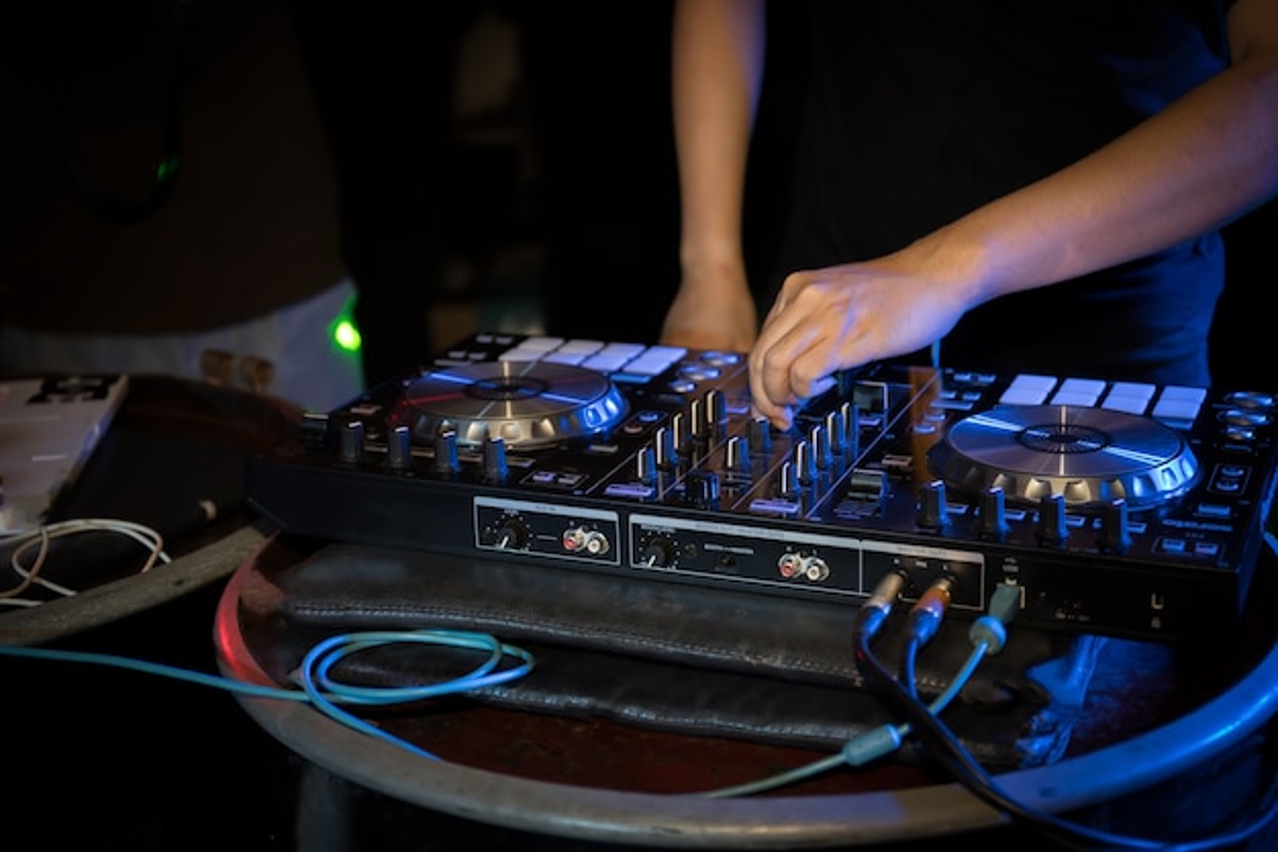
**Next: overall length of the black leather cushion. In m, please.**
Roughly 0.45 m

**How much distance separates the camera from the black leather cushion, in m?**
Roughly 1.26 m

